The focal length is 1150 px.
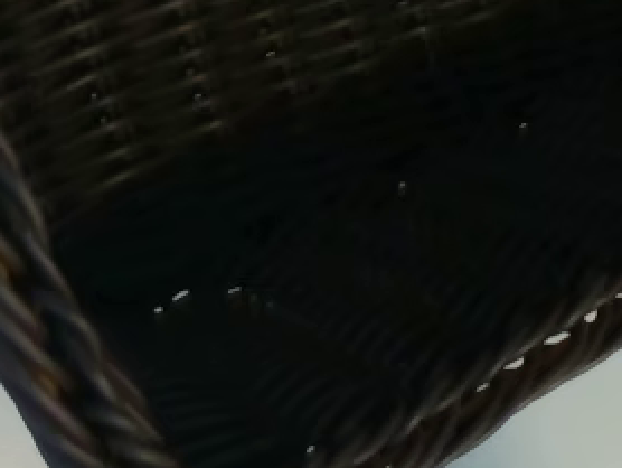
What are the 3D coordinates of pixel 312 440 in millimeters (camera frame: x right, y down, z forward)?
(0, 39, 222)

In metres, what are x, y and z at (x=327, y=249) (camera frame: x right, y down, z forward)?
(0.004, 0.004, 0.302)

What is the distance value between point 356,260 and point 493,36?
0.323 feet

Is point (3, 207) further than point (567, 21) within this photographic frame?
No

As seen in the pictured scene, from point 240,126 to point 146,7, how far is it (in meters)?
0.040

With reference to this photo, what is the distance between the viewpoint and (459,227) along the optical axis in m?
0.294

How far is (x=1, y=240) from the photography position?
0.193 metres

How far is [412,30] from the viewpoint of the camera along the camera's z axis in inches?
13.23

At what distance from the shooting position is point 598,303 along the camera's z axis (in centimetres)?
25.1

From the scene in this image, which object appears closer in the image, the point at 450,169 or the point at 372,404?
the point at 372,404

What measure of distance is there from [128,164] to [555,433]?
0.174 meters

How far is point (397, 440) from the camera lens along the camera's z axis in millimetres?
229

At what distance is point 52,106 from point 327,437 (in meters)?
0.115

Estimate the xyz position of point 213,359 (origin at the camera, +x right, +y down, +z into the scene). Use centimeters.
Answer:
(-2.2, 2.8, 26.0)

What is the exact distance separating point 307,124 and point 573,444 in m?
0.148

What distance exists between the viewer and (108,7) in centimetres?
29.0

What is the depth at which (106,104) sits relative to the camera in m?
0.292

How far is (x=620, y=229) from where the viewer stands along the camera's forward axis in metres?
0.272

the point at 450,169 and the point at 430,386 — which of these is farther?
the point at 450,169

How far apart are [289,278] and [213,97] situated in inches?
2.09

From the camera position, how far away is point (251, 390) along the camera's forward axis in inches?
9.58
